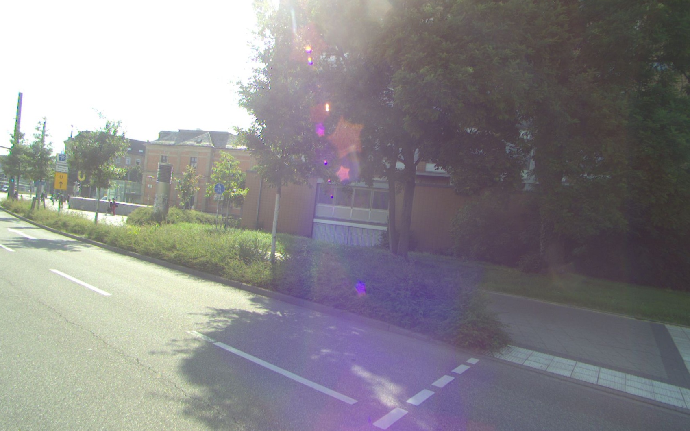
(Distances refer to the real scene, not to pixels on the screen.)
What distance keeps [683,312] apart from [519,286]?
407 cm

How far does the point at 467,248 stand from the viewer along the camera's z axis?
24.6 meters

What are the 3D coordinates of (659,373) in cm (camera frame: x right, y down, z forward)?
(470, 227, 601)

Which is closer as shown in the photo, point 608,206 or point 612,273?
point 608,206

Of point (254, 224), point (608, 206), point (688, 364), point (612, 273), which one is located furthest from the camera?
point (254, 224)

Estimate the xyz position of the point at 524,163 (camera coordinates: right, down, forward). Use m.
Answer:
(5.22, -1.43, 11.88)

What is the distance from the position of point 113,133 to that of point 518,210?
75.3 ft

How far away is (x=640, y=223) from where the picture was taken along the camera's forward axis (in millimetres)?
17907

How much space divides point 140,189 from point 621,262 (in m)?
56.6

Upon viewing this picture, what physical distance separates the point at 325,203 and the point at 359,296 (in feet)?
76.5

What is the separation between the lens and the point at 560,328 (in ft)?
27.1

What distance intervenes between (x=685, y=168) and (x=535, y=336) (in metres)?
8.96

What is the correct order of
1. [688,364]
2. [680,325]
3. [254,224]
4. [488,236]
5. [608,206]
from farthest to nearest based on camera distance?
[254,224], [488,236], [608,206], [680,325], [688,364]

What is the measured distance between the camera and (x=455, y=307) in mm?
6528

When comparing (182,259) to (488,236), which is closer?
(182,259)

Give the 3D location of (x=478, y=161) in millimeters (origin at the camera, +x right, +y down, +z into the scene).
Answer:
(3926, -1526, 11980)

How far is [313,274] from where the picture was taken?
8.10 meters

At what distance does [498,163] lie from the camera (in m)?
11.9

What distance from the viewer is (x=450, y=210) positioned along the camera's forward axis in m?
27.3

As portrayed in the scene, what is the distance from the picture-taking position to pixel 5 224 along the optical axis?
61.9 feet

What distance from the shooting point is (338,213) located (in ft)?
99.2

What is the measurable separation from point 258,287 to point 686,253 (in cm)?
1857

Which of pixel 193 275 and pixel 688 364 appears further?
pixel 193 275
